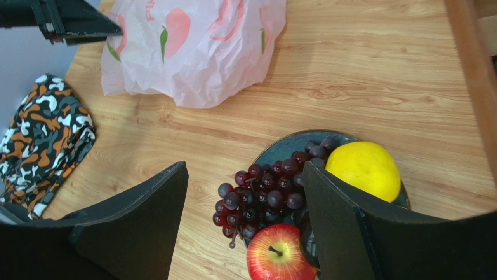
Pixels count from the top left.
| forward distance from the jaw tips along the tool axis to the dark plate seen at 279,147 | 5.5in |
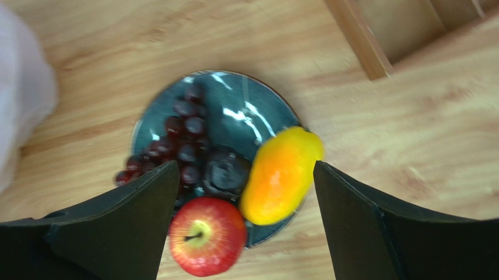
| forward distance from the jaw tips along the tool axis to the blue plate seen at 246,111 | 5.1in |
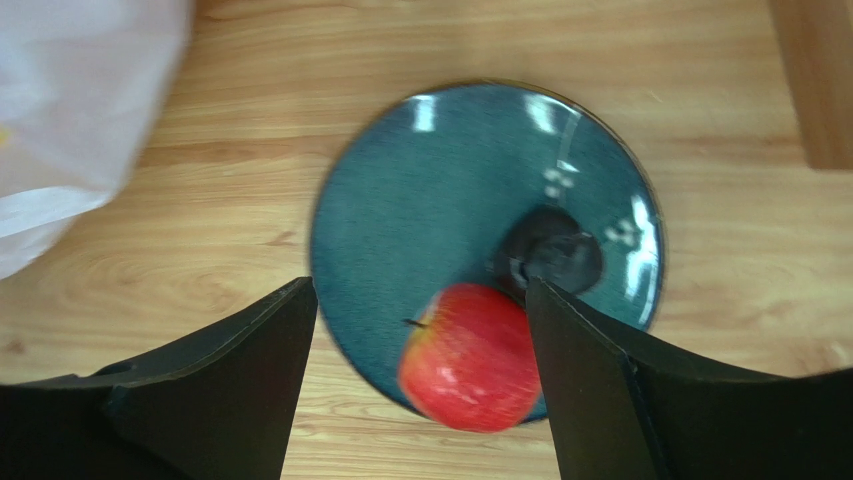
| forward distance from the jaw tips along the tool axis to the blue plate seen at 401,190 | 4.5in |
